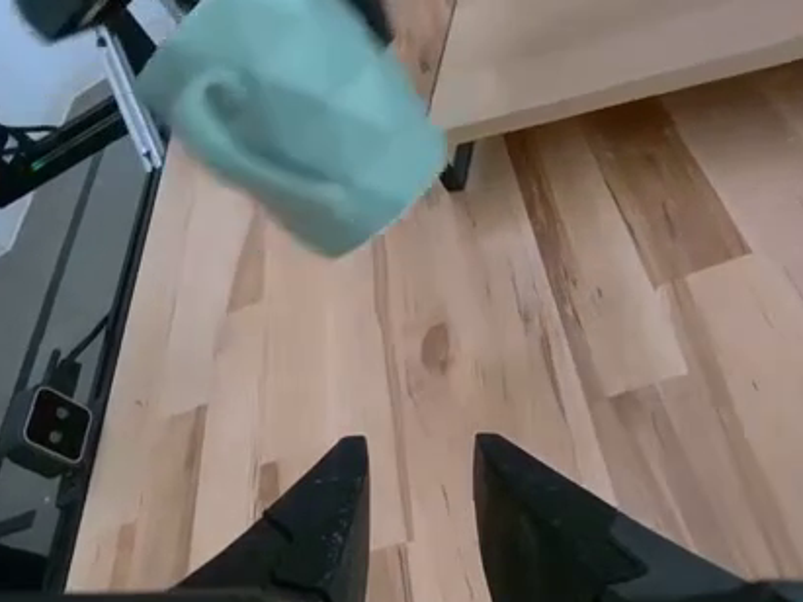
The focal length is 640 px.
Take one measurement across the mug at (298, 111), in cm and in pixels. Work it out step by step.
Real size ≈ 7.4 cm
Edge pixels: (229, 181), (374, 36)
Size in the image = √((374 - 229)² + (181 - 36)²) = 205 px
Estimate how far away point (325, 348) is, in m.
0.381
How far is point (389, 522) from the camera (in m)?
0.297
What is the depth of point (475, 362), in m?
0.323
